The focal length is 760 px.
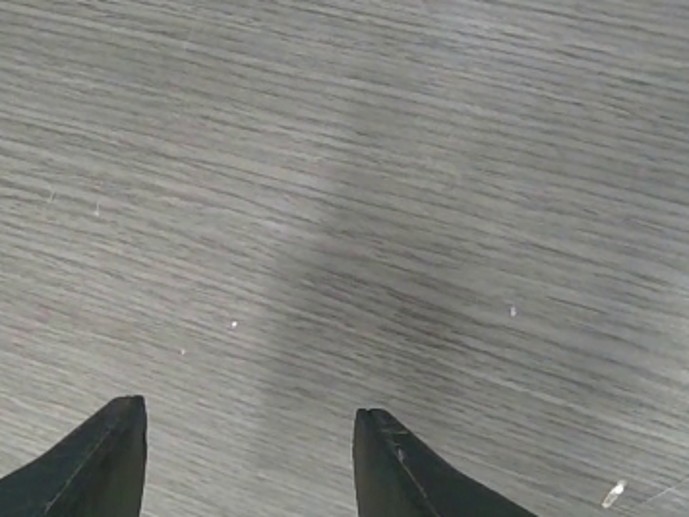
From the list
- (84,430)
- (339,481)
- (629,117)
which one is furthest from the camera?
(339,481)

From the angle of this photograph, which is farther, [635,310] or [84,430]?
[635,310]

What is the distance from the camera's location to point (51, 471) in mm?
98

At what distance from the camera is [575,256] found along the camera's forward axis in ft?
0.64

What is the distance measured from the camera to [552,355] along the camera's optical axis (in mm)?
198

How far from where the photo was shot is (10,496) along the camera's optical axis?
8.8cm

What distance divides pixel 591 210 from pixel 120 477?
130 mm

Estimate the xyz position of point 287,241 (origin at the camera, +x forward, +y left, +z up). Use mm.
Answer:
(209, 16, 4)

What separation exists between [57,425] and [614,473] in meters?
0.16

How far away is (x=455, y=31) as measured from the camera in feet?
0.64

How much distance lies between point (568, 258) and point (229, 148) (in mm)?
93

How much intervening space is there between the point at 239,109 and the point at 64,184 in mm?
59

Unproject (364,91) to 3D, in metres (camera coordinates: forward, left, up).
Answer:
(0.201, -0.005, 0.042)

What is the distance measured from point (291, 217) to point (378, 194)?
0.96 inches

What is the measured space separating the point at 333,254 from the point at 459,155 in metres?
0.04

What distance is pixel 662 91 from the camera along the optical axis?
0.616ft

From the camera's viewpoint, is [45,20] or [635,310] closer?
[635,310]

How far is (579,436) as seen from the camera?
0.653 feet

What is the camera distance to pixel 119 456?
0.386 ft

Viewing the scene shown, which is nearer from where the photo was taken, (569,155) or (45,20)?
(569,155)

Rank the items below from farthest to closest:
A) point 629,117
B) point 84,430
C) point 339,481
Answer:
point 339,481
point 629,117
point 84,430

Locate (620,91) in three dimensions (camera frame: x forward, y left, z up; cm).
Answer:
(18.9, -6.4, 3.8)

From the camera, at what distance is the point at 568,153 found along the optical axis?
0.633 feet
